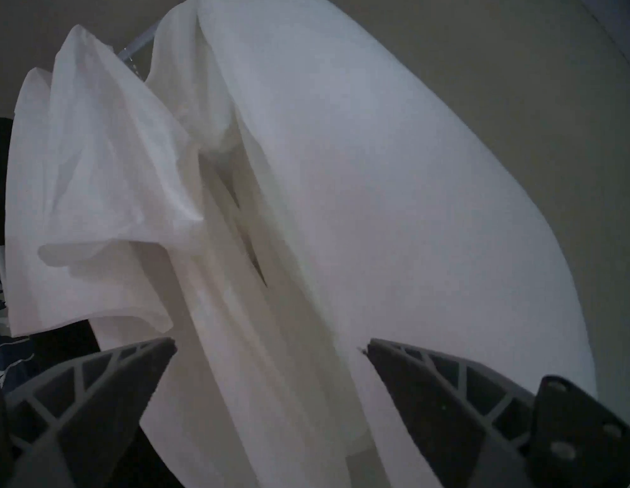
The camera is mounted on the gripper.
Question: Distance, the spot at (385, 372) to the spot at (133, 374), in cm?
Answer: It's about 8 centimeters.

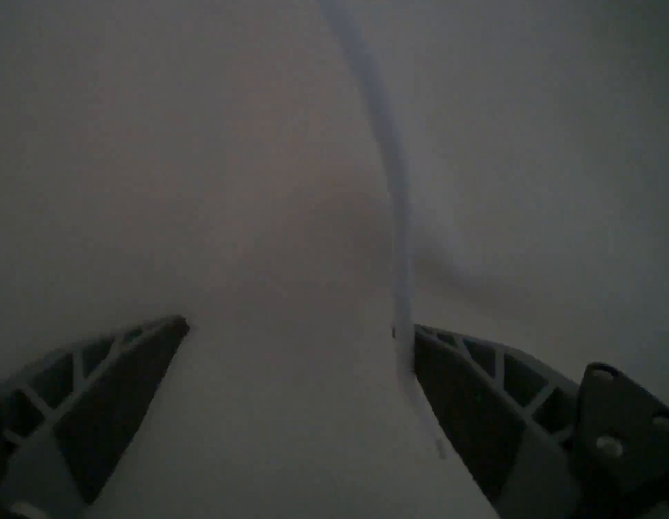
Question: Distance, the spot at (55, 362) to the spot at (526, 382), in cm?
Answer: It's about 11 centimeters.

